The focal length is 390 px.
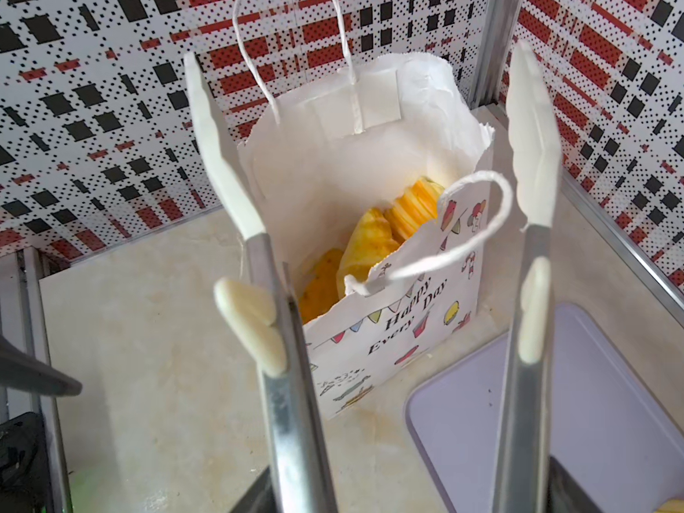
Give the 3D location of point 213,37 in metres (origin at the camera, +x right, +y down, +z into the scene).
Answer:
(-0.142, -0.234, 0.487)

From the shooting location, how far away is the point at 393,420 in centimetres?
43.0

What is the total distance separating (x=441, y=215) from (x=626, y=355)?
1.238 ft

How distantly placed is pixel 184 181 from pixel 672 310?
0.709 m

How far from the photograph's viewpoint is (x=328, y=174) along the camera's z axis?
1.226 ft

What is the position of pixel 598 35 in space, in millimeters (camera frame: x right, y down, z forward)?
(341, -274, 474)

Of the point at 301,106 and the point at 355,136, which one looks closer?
the point at 301,106

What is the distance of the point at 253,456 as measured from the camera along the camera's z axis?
43.1cm

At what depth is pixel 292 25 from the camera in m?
0.510

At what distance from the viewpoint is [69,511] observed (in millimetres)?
425

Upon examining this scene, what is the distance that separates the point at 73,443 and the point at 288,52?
48.7cm

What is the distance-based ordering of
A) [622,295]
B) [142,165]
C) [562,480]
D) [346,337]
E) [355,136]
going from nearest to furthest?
[562,480] → [346,337] → [355,136] → [622,295] → [142,165]

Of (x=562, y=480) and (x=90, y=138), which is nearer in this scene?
(x=562, y=480)

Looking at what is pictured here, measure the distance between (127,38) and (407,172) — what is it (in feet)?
1.049

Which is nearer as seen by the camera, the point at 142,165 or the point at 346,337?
the point at 346,337

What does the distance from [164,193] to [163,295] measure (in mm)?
153

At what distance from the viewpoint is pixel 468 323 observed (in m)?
0.478

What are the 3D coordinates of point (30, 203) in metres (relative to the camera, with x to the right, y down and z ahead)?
(-0.370, -0.058, 0.548)

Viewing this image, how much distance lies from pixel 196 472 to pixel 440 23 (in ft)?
2.098

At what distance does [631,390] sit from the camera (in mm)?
411

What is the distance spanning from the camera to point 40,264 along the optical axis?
0.587m

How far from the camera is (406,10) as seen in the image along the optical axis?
21.78 inches

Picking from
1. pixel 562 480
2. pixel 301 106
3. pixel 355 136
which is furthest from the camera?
pixel 355 136
